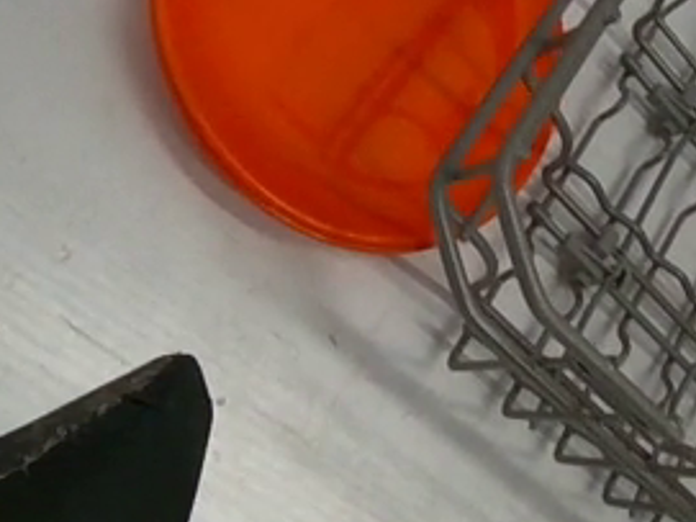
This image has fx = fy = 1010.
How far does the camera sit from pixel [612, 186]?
It's roughly 40.0 cm from the lens.
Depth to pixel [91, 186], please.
Somewhere near 31.6 cm.
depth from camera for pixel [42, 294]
Its depth is about 30.7 cm.
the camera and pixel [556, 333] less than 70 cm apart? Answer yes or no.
Yes.
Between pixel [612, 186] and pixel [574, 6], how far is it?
I'd say 7.5 cm.
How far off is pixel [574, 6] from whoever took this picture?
Close to 40.3 cm.
